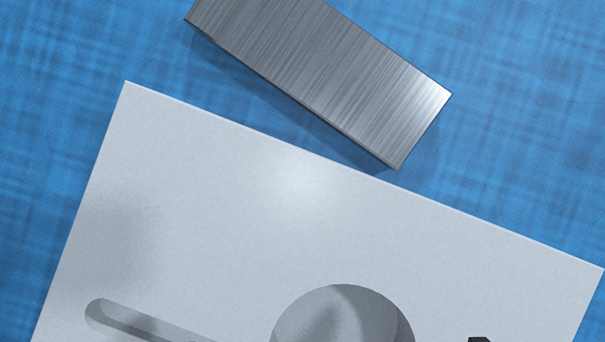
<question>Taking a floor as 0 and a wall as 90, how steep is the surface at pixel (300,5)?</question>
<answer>0 deg</answer>
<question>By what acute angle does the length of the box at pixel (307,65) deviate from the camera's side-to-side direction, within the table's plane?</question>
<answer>35 deg</answer>
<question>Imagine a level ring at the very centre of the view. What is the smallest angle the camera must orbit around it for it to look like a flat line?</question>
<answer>86 deg</answer>
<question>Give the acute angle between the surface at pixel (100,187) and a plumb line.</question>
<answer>90 deg</answer>
